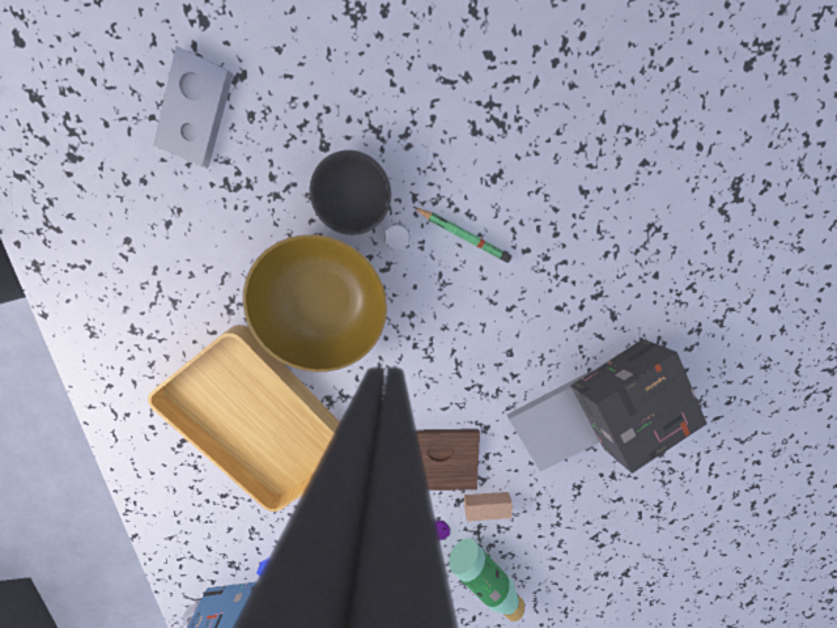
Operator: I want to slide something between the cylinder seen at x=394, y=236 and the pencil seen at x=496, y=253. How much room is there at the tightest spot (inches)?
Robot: 0.7 inches
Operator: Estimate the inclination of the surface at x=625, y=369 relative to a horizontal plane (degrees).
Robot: 90°
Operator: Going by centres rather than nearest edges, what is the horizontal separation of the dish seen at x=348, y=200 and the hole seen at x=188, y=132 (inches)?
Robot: 5.8 inches
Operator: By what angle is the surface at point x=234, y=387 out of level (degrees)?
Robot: 0°
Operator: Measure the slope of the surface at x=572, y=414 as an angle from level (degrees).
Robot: 0°
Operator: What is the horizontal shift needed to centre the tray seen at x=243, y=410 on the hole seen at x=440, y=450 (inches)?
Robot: 8.1 inches
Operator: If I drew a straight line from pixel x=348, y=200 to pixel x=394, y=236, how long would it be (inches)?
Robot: 2.2 inches
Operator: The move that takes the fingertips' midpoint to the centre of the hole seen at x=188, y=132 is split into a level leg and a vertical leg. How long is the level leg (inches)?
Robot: 8.1 inches
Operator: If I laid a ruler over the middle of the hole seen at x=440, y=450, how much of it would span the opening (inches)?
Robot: 1.2 inches
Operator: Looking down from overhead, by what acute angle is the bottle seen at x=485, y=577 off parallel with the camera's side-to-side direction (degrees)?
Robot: 52°
